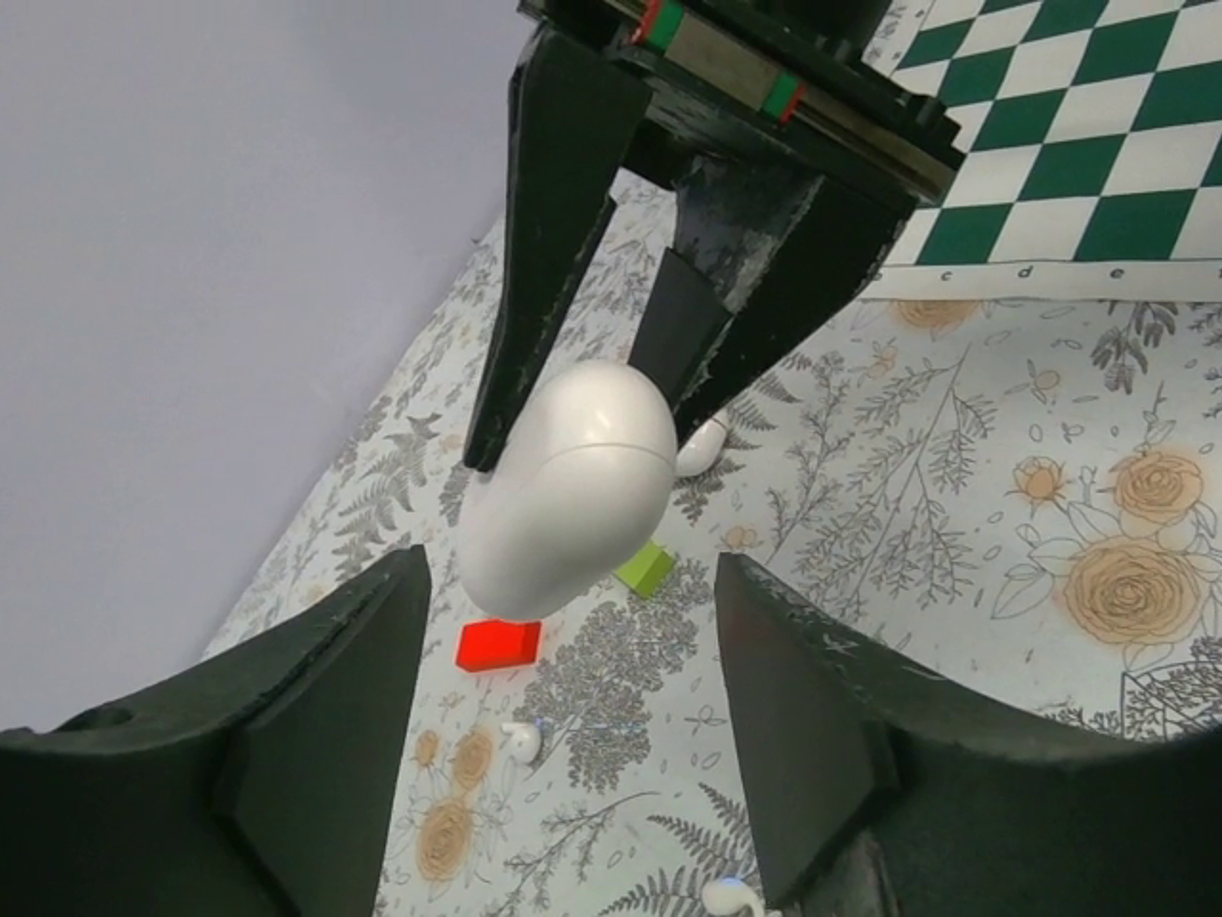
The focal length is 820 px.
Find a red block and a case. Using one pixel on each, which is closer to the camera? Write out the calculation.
Red block: at (501, 646), depth: about 44.5 cm
Case: at (571, 493), depth: about 13.9 cm
Comparison: 13.9 < 44.5
Answer: case
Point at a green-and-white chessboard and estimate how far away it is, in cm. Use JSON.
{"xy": [1219, 136], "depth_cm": 34.2}
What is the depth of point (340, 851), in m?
0.096
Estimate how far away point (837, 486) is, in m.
0.376
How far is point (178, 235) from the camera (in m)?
0.612
